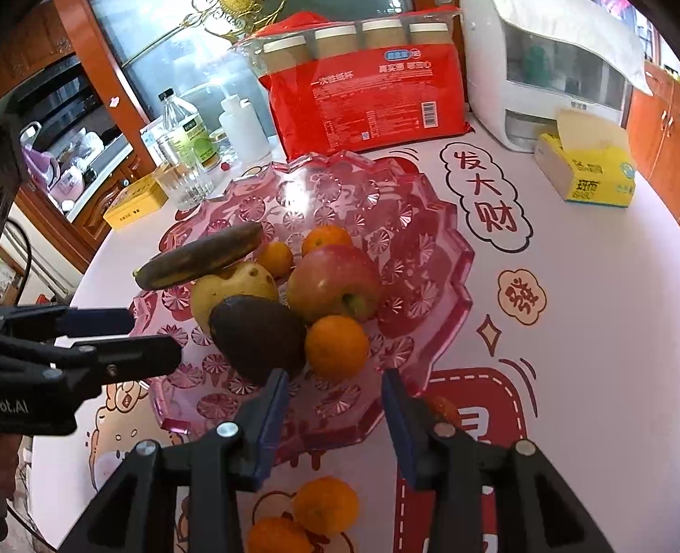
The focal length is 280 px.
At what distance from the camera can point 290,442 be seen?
120 millimetres

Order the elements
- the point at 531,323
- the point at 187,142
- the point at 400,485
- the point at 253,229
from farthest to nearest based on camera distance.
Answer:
the point at 187,142, the point at 253,229, the point at 531,323, the point at 400,485

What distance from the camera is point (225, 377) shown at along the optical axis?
193 mm

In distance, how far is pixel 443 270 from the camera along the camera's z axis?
0.17m

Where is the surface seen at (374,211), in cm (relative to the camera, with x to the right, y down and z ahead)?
(3.2, -6.0, 25.2)

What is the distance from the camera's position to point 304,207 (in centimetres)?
28.8

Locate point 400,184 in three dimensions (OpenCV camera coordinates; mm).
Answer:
(52, -79, 229)

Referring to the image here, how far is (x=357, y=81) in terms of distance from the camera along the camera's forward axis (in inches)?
11.93

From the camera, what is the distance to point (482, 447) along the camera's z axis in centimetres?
6.5

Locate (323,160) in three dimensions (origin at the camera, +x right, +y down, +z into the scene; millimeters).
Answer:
(-17, -119, 271)

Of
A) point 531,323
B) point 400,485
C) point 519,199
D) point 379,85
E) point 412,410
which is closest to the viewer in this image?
point 412,410

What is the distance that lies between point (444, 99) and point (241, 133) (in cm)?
32.9

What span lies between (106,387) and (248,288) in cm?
26.2

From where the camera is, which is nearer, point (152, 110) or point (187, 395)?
point (187, 395)

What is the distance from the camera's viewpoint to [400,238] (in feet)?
0.74

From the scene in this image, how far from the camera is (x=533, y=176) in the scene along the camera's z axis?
0.977ft

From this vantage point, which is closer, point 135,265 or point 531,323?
point 531,323

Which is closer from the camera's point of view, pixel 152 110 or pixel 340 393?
pixel 340 393

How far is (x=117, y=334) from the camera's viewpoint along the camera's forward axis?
5.73 inches

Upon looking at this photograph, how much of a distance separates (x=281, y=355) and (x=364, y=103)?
0.34 metres

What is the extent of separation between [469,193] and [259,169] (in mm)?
330

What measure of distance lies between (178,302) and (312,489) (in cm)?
19.9

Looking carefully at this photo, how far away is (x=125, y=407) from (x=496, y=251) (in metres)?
0.43
